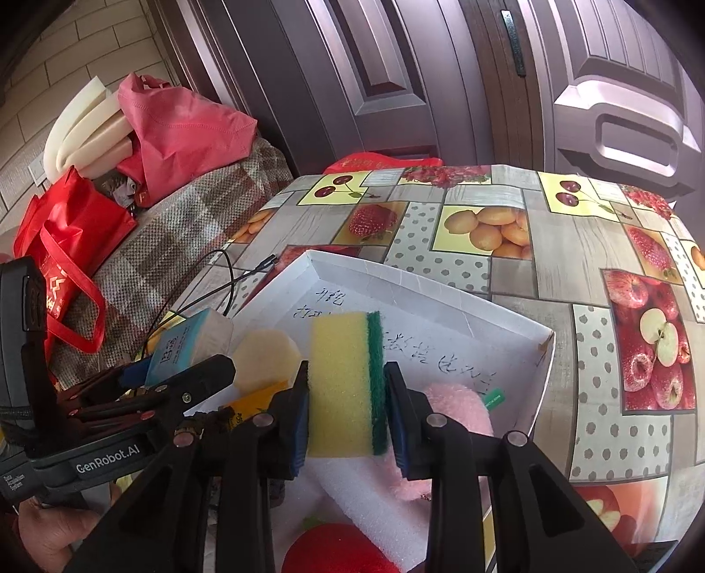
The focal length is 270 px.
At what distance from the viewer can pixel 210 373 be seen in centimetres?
12.8

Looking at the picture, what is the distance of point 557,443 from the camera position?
128 mm

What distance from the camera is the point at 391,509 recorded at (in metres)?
0.11

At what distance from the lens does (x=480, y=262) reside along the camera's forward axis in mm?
265

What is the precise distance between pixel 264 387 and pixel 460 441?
175mm

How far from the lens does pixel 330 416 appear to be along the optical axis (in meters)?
0.09

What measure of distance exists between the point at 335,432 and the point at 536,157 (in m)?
0.61

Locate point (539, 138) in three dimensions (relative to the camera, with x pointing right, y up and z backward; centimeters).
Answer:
(38.3, 32.3, -37.4)

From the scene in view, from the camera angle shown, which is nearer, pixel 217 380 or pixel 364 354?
pixel 364 354

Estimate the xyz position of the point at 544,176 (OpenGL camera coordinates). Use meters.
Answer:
(0.324, 0.203, -0.331)

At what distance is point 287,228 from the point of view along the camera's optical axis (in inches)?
16.78

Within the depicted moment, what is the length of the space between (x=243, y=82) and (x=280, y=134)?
0.638 feet

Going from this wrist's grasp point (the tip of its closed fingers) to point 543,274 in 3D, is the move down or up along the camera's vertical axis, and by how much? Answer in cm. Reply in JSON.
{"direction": "up", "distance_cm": 6.1}

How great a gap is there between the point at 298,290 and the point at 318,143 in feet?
2.09

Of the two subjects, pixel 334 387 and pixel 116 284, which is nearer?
pixel 334 387

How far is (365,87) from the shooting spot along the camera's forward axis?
22.58 inches

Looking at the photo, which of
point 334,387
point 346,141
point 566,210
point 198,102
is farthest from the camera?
point 346,141

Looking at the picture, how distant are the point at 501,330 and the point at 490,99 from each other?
481 mm

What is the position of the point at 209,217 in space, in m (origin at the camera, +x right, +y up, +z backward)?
(-0.299, 0.174, -0.505)

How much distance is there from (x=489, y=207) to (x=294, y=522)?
0.40m

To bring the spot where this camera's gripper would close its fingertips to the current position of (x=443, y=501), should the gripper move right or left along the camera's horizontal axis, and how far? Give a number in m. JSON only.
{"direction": "right", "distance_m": 0.020}

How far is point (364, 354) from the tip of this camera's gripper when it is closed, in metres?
0.03

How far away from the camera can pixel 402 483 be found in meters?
0.12

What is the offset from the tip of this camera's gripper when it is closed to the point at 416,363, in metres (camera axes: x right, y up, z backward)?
(0.052, -0.015, -0.078)

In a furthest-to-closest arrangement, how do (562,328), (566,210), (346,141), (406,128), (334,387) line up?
(346,141)
(406,128)
(566,210)
(562,328)
(334,387)

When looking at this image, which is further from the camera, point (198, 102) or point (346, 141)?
point (346, 141)

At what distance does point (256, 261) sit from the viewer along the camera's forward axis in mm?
394
